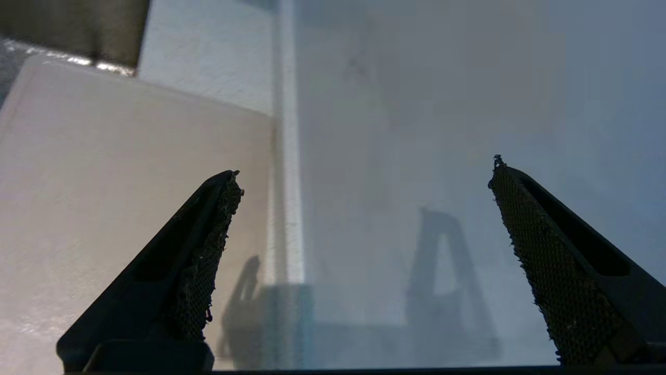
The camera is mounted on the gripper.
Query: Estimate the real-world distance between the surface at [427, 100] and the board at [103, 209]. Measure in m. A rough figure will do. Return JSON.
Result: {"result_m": 0.29}
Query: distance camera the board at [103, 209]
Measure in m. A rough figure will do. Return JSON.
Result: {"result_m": 0.29}
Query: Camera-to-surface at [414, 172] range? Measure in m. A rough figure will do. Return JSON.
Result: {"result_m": 0.28}
